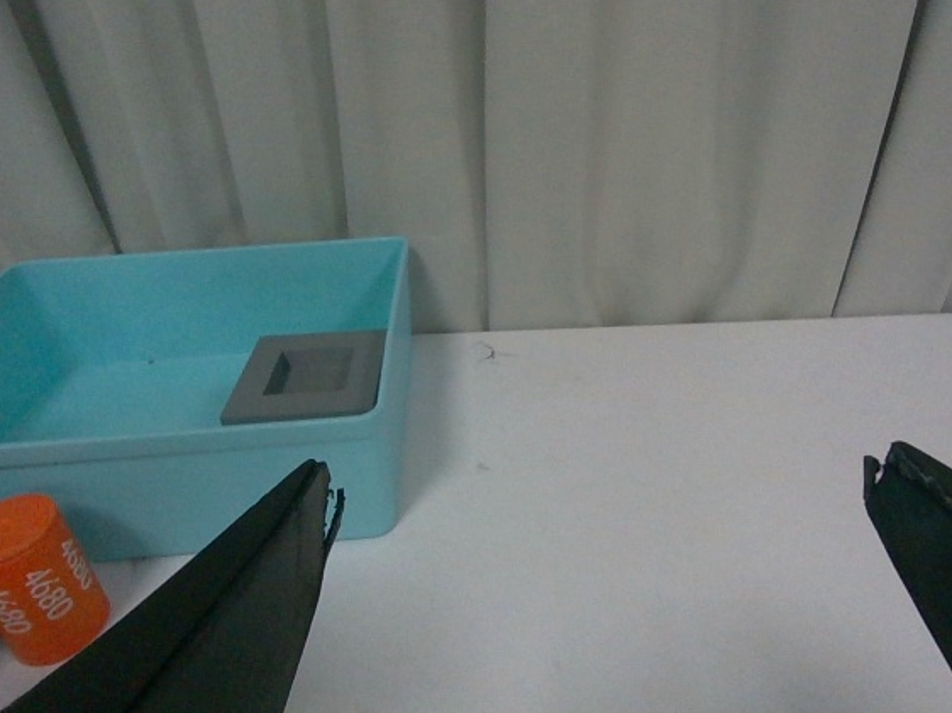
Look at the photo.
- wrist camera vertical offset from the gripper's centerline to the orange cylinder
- Down 22cm
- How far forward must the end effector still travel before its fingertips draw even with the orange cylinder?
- 14cm
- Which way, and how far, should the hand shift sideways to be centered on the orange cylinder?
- Left 25cm
